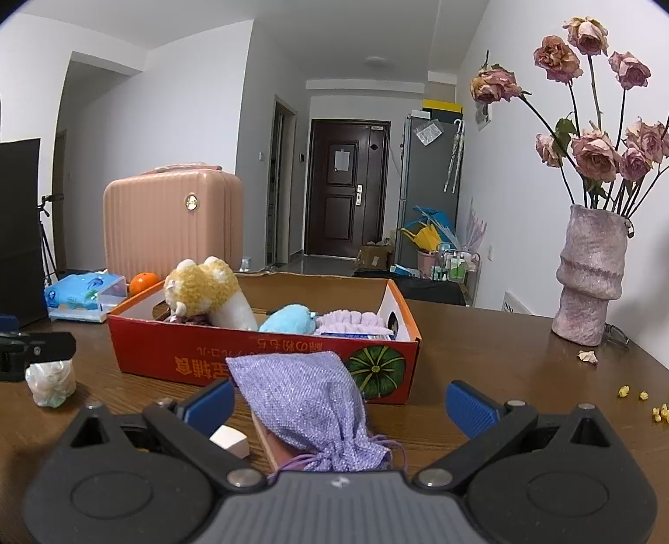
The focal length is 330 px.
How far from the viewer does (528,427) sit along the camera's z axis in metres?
0.068

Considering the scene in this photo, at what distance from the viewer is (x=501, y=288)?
149.6 cm

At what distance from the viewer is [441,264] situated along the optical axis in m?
2.058

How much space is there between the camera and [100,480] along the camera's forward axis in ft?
0.133

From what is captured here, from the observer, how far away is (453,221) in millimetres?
2910

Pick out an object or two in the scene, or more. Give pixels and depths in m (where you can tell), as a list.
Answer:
- red box (282, 346)
- purple drawstring pouch (308, 399): 0.185 m

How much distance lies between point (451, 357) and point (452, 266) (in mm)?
1576

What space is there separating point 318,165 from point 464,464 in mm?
5023

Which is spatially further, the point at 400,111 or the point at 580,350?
the point at 400,111

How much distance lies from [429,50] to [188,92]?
2501 millimetres

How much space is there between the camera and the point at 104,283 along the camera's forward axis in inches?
17.52

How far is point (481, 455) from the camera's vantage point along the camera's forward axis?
58mm

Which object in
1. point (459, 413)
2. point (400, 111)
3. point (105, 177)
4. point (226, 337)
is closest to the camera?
point (459, 413)

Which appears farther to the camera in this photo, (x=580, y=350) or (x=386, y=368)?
(x=580, y=350)

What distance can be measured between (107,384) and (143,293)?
0.414 feet

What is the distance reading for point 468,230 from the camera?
7.719ft

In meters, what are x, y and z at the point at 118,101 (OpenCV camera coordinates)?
(-2.457, -2.031, 2.740)

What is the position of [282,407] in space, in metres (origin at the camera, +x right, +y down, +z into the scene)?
(-0.032, 0.081, 0.183)
